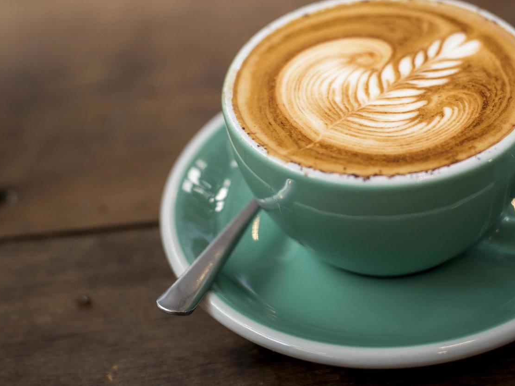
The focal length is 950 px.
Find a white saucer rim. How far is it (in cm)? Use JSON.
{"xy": [415, 350], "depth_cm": 28.2}
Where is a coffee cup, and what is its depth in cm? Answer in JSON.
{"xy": [407, 196], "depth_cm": 27.9}
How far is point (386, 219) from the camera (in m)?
0.287
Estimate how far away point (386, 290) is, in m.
0.320
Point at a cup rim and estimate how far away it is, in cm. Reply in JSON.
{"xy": [383, 178], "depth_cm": 27.8}
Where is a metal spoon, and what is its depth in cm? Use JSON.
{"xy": [205, 266], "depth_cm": 31.3}
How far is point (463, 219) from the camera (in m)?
0.295
